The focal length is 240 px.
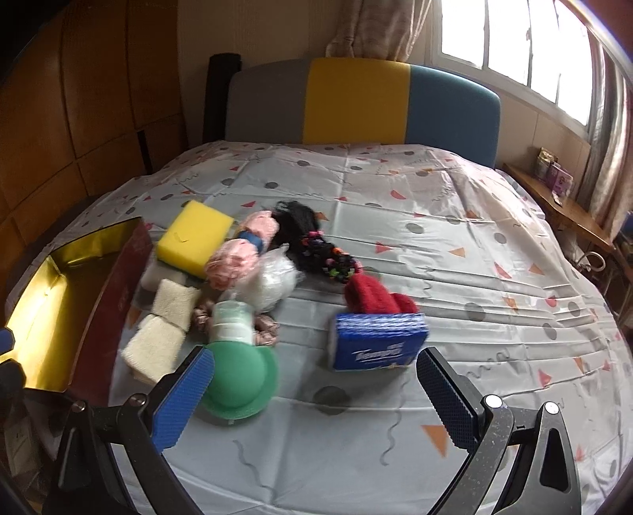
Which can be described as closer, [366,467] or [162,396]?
[162,396]

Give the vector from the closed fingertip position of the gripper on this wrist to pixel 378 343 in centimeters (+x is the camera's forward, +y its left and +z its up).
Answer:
(3.8, -4.5, -1.1)

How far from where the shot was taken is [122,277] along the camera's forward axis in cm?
21.9

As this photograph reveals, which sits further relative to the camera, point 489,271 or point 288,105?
point 288,105

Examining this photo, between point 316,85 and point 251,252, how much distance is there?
2.736ft

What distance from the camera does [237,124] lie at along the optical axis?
0.855m

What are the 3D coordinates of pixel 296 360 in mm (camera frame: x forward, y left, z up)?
(204, 16, -73)

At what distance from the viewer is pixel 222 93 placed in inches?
33.03

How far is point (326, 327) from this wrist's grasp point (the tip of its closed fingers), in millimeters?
102

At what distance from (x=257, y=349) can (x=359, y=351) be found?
3.07 inches

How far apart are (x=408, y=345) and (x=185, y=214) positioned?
0.282 metres

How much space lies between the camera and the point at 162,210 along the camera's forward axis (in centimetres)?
40.7

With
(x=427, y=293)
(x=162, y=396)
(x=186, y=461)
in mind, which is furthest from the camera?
(x=427, y=293)

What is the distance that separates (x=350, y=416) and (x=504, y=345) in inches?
7.59

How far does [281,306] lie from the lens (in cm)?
24.6

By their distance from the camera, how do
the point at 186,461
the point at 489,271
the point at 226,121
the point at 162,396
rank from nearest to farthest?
the point at 162,396
the point at 186,461
the point at 489,271
the point at 226,121

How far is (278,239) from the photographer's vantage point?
0.304 meters

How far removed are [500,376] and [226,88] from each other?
4.315ft

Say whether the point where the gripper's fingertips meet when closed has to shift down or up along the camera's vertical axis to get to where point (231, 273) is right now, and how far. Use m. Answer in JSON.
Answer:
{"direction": "up", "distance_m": 0.039}

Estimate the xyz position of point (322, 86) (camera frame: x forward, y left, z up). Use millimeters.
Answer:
(701, -29, 706)

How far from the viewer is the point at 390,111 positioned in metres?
0.686

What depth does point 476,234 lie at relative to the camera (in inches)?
13.81

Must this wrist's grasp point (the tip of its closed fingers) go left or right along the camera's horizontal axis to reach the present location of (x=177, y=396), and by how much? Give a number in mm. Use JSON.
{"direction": "left", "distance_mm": 51}

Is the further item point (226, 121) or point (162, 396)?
point (226, 121)

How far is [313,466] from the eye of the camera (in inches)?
5.39

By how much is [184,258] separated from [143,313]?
0.086 m

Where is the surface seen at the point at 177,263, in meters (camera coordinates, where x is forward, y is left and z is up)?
(0.238, 0.152, 0.014)
